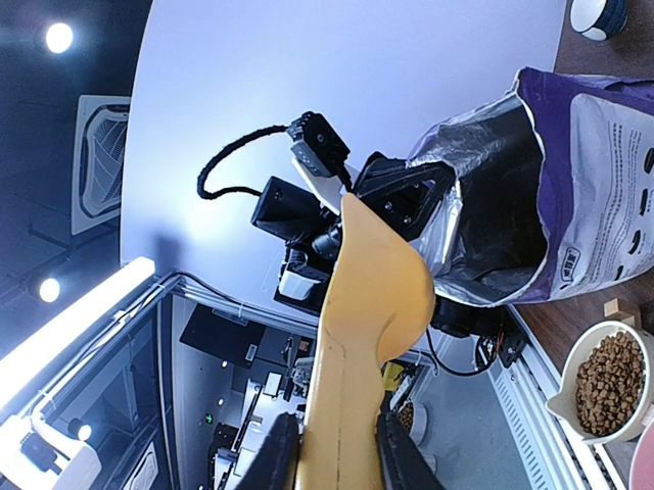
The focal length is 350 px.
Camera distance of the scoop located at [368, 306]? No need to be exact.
12 centimetres.
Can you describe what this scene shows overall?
A gripper holds a yellow scoop in front of an open purple and silver bag on a wooden surface, with a pale bowl of brown pellets nearby. Another black robot arm or gripper is by the bag. Behind them are a white panel and a cluttered room with ceiling lights.
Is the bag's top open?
Yes, it's open.
